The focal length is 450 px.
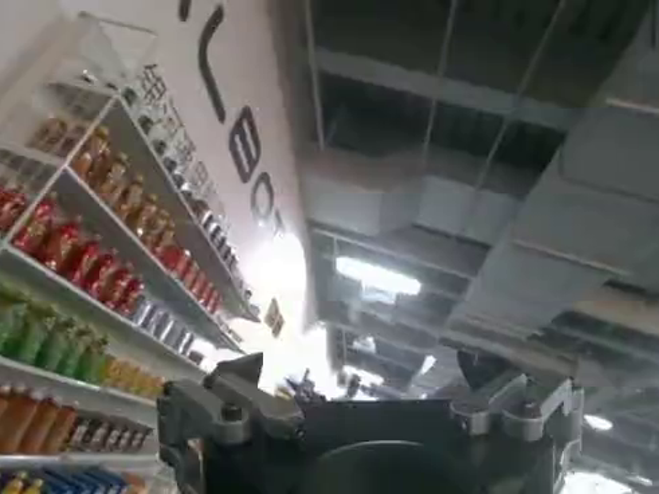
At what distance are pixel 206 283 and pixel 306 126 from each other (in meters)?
2.595

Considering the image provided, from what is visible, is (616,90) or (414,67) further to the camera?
(414,67)

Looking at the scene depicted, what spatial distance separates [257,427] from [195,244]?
2763 mm

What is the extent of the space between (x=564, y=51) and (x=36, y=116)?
333.5 centimetres

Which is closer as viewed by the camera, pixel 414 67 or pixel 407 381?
pixel 414 67

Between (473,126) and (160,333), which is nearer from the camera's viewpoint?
(160,333)

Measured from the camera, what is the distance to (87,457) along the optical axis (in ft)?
6.803

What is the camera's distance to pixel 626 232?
3.380 metres

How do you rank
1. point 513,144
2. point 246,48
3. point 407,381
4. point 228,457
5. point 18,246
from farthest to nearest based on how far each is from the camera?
point 407,381 > point 513,144 > point 246,48 > point 18,246 > point 228,457

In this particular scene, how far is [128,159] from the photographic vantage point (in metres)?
1.850

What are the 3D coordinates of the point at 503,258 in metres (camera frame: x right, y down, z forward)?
(1.893, 0.124, 4.754)

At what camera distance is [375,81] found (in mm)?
3687

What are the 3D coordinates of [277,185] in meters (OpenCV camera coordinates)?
(-0.531, -0.620, 4.564)

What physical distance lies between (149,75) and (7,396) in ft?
4.882

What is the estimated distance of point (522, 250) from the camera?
14.502ft

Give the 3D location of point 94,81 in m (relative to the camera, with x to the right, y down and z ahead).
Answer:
(-0.877, -0.618, 1.685)

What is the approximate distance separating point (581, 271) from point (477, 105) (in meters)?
2.111

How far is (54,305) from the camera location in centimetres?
164.6

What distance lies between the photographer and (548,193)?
3350 mm

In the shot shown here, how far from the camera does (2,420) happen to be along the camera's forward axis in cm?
159.2

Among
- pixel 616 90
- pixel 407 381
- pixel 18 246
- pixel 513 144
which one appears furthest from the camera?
pixel 407 381

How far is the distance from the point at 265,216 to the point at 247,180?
2.468 ft

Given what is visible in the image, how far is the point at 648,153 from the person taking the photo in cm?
254.1
